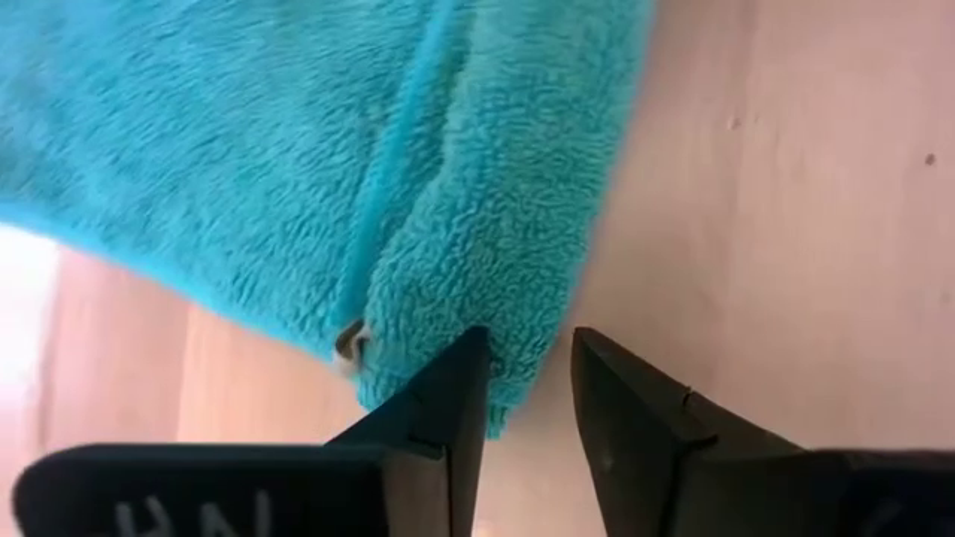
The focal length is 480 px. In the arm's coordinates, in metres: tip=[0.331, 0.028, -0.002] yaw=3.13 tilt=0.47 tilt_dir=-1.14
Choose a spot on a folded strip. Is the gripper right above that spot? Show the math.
Folded strip: pixel (500, 351)
Spot straight below the gripper: (526, 357)
Error right in the image ≈ -0.005 m
Error up in the image ≈ 0.001 m
Image right, in the arm's axes = (cos(yaw), sin(yaw)) = (cos(3.13), sin(3.13)) = (-1.000, 0.012)
Image up, in the arm's axes = (-sin(yaw), cos(yaw)) = (-0.012, -1.000)
Move = error right × image right + error up × image up = -0.005 × (-1.000, 0.012) + 0.001 × (-0.012, -1.000) = (0.005, -0.001) m
Target = tip + move = (0.331, 0.028) + (0.005, -0.001) = (0.336, 0.027) m
Distance to move = √(0.005² + (-0.001)²) = 0.005 m
Lined up (within 0.02 m)? 0.005 < 0.02, so yes
